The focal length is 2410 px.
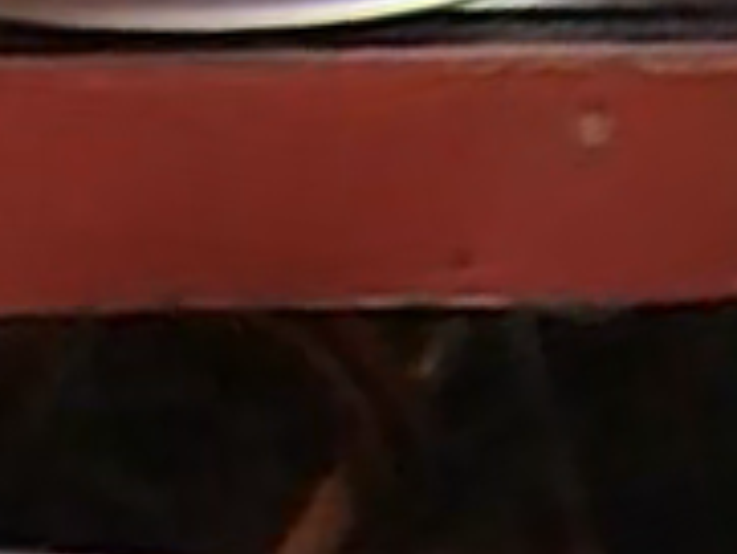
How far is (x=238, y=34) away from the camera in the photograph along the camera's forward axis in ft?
1.394

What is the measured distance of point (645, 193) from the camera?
440 mm

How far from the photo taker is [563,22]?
0.437m

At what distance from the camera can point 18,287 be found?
42.8cm

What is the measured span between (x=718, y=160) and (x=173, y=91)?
0.327 feet

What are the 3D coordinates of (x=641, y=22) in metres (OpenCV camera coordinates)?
(0.049, -0.046, 0.436)

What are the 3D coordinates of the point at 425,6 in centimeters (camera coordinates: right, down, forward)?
(1.0, -4.9, 44.1)

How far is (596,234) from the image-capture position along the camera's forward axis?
0.441 m

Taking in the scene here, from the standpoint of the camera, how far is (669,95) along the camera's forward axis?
440 millimetres

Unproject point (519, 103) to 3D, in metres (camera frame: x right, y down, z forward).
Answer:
(0.027, -0.031, 0.435)

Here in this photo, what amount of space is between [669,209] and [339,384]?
0.486 ft

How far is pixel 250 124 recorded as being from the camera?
0.443 meters

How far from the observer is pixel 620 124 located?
0.438 metres

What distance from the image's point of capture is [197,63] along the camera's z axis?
43.0cm

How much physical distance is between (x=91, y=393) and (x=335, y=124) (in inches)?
6.83
